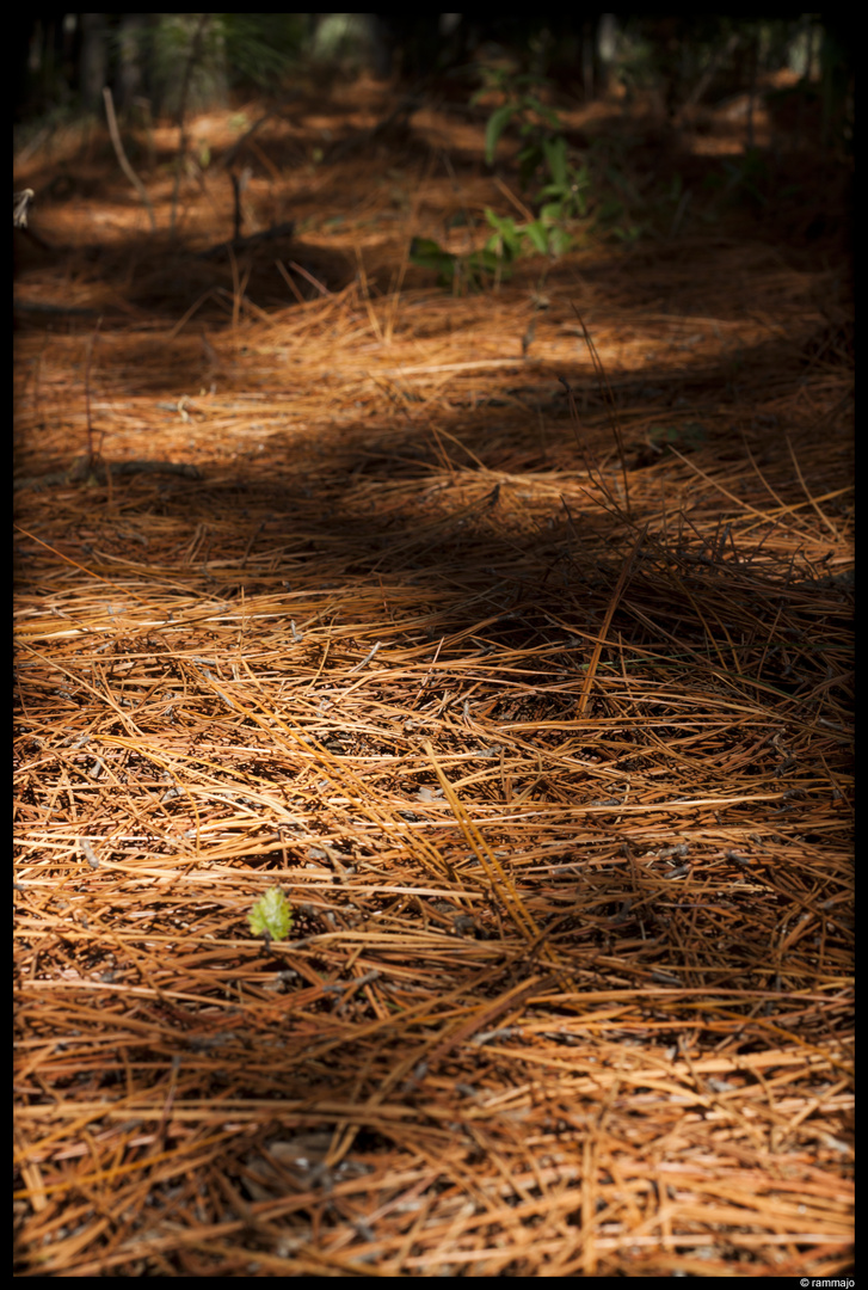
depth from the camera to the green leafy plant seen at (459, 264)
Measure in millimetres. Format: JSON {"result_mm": 1968}
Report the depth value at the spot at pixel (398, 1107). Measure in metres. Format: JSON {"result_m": 0.682}
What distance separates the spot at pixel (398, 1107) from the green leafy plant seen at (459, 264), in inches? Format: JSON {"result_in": 61.3}
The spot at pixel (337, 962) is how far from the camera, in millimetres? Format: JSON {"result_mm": 765}
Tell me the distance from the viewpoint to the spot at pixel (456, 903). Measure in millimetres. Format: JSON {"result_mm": 806}
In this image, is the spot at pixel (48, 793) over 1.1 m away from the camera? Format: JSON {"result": false}
